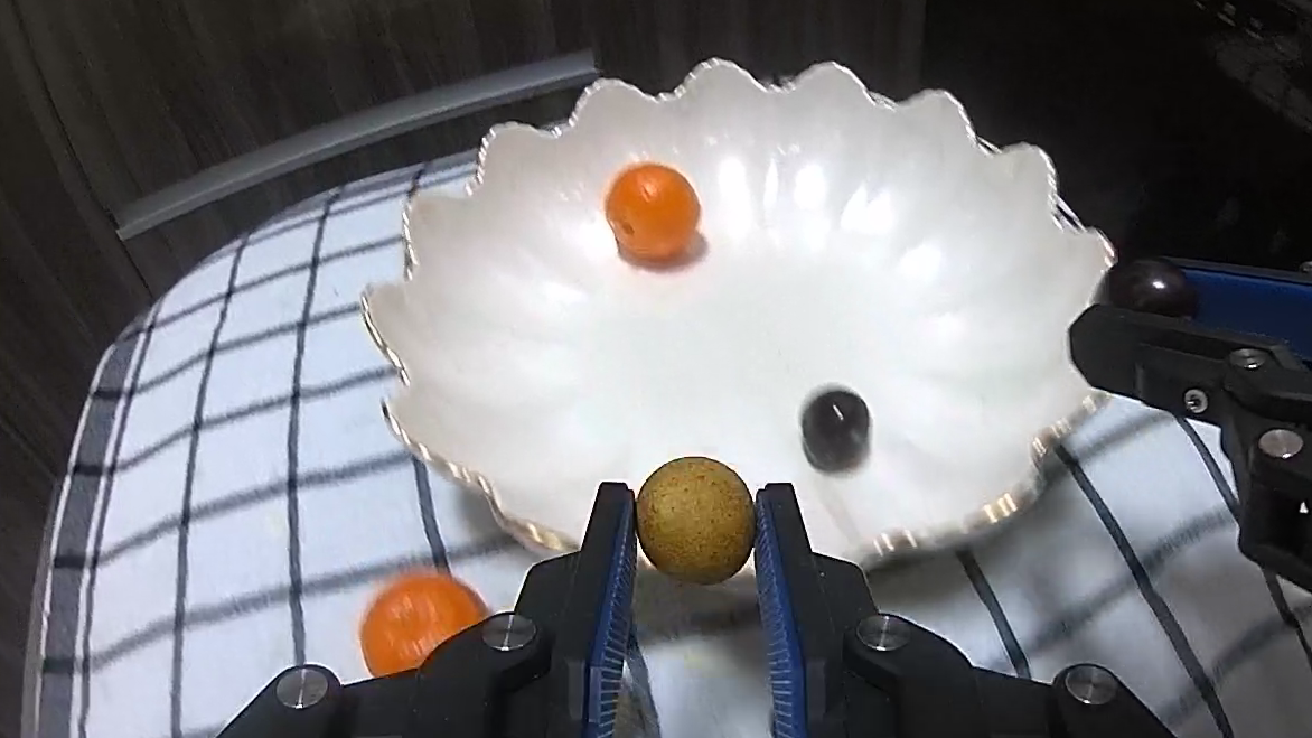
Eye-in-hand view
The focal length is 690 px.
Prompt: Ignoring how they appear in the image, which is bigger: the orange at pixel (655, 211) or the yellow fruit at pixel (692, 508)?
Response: The orange

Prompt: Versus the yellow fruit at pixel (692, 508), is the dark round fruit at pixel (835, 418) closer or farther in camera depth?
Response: Farther

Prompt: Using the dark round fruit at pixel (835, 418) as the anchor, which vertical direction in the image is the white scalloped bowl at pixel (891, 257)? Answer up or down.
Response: Up

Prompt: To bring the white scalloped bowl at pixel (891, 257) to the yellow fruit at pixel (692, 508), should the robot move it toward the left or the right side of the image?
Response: Left

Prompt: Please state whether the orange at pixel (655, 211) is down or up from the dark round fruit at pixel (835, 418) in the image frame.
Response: Up

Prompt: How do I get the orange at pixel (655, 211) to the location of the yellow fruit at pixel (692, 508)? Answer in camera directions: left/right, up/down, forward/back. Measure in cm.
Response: Right 1.7 cm, down 8.4 cm, back 19.9 cm

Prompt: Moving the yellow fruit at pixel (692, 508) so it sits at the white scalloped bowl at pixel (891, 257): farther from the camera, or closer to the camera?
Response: Farther

